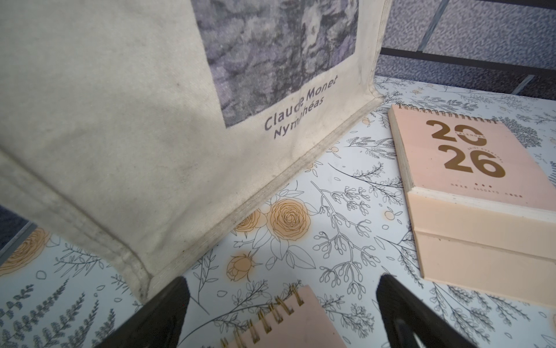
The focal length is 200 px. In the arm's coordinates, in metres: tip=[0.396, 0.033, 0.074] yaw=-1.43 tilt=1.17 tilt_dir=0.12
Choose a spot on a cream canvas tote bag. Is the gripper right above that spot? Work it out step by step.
Cream canvas tote bag: at (120, 121)
Going straight down, the gripper lands at: (277, 301)
Offset right in the image ~ -0.071 m
Offset up in the image ~ 0.047 m
Image right, in the arm's axes = (cos(yaw), sin(yaw)) = (cos(-1.43), sin(-1.43)) = (0.140, -0.990)
Image up, in the arm's axes = (-sin(yaw), cos(yaw)) = (0.990, 0.140)
Move = offset right * image right + offset up * image up = -0.071 * (0.140, -0.990) + 0.047 * (0.990, 0.140) = (0.037, 0.077) m
Target = tip + move = (0.396, 0.033) + (0.037, 0.077) = (0.433, 0.110) m
Length of the move = sqrt(0.037**2 + 0.077**2) = 0.085 m
Lined up (within 0.02 m)? 0.085 >= 0.02, so no
